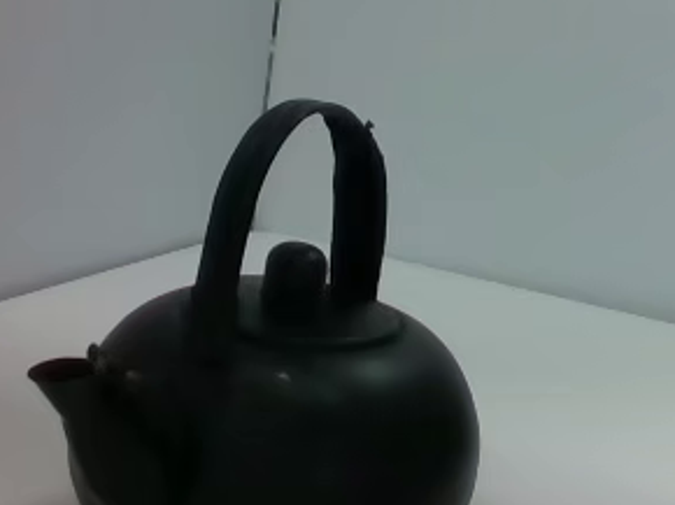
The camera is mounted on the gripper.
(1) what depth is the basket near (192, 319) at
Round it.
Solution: This photo doesn't show any basket.
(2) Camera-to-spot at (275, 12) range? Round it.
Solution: 94 cm
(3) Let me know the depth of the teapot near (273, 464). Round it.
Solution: 42 cm
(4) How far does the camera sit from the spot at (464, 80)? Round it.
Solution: 90 cm
